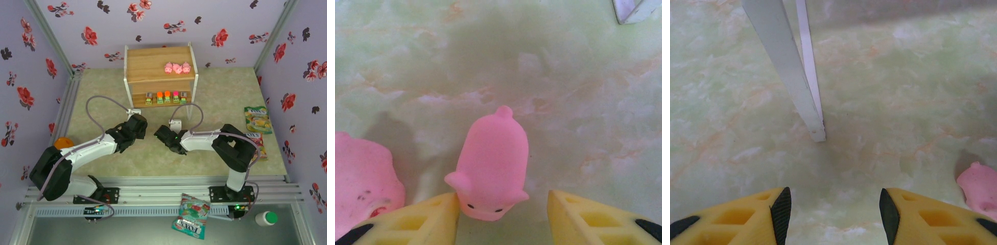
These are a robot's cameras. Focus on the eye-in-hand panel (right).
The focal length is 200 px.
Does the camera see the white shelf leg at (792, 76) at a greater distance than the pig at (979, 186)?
nope
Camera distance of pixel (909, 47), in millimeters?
I'd estimate 232 mm.
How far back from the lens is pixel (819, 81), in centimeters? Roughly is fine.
Estimated at 22 cm.
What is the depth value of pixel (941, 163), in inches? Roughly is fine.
Close to 7 in.
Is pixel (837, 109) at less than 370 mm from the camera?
yep
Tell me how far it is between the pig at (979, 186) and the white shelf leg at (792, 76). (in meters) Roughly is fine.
That's roughly 0.17 m.
